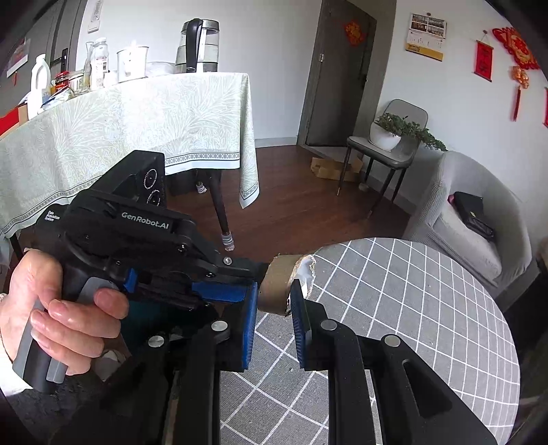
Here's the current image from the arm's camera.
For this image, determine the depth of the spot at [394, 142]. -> Approximately 1132 millimeters.
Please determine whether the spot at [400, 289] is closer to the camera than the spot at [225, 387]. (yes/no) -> No.
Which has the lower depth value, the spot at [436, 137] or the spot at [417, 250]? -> Pretty sure it's the spot at [417, 250].
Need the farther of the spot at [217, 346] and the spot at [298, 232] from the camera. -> The spot at [298, 232] is further.
